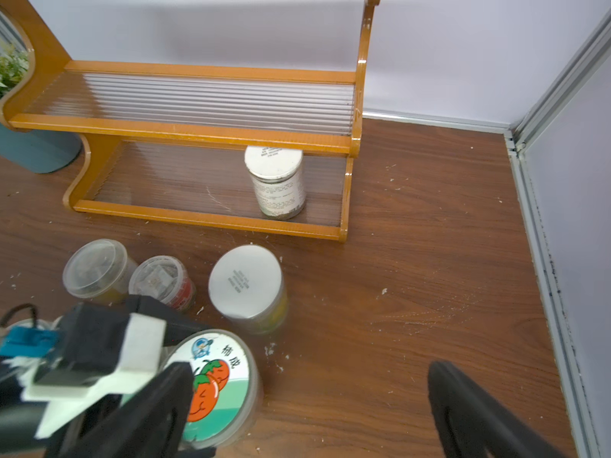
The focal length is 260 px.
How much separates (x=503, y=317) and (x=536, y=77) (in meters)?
0.406

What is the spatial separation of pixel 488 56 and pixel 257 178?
45.3 cm

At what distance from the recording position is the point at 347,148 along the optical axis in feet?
1.035

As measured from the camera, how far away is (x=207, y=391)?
0.208 metres

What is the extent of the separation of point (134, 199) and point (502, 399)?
635mm

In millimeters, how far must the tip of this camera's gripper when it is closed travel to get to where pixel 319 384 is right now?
272

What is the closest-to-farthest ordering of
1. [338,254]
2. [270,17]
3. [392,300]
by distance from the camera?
[392,300] < [338,254] < [270,17]

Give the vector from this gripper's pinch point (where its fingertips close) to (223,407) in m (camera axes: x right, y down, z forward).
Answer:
(-0.064, 0.082, 0.108)

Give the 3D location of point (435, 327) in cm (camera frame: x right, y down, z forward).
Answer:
(18.3, 13.0, 36.5)

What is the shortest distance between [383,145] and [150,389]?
21.86 inches

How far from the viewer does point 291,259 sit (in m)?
0.415

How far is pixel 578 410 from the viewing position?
1.080 ft

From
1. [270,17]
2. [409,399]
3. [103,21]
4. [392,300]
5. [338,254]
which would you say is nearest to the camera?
[409,399]

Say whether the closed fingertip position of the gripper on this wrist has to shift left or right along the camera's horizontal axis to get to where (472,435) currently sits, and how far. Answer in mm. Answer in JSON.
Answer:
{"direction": "right", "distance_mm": 46}

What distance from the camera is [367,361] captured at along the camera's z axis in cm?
34.3

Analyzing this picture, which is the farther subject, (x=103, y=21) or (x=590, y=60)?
(x=103, y=21)

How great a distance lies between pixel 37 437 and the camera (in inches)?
5.85

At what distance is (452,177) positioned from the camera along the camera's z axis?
1.652 feet

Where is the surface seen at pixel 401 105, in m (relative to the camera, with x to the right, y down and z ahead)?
(0.206, -0.248, 0.558)

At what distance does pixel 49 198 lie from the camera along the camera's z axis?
1.570 ft

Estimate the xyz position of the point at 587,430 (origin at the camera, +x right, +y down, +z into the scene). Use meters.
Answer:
(0.342, 0.229, 0.317)

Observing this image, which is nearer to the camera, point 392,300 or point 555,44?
point 392,300

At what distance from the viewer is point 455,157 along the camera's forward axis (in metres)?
0.530

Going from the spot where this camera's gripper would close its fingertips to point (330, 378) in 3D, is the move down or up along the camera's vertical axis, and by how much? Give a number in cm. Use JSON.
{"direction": "down", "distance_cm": 13.0}

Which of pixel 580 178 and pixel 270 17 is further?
pixel 270 17

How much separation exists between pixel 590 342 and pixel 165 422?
0.492 m

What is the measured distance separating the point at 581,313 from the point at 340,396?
1.128 feet
